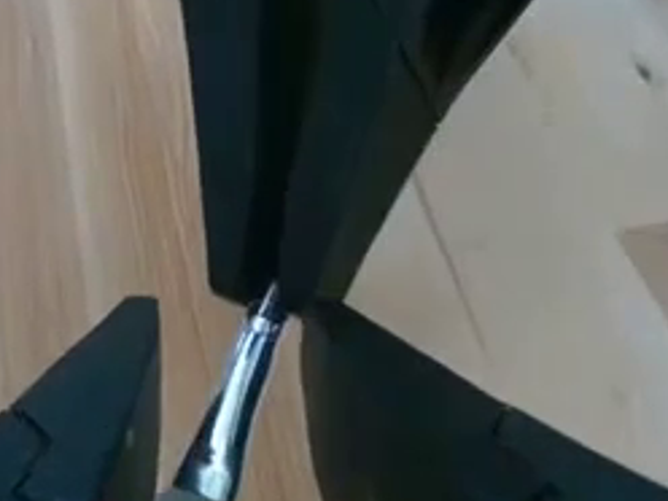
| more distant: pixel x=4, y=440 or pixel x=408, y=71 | Pixel x=408, y=71. |
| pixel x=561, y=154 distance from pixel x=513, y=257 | 4 cm. |
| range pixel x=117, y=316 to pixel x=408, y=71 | 5 cm. |
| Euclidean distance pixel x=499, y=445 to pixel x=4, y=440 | 4 cm. |
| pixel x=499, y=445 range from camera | 7 cm. |
